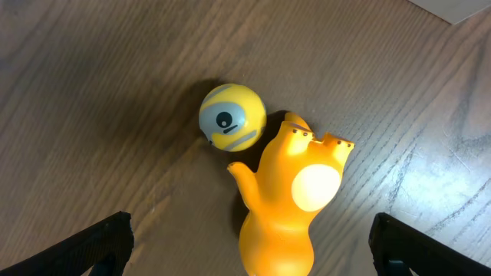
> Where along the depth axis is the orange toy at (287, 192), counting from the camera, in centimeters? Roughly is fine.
18 centimeters
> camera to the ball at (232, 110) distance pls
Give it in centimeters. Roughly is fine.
19 centimeters
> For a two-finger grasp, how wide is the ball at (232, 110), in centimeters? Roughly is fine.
6 centimeters
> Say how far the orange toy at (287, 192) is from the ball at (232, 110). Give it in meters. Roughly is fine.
0.07 meters
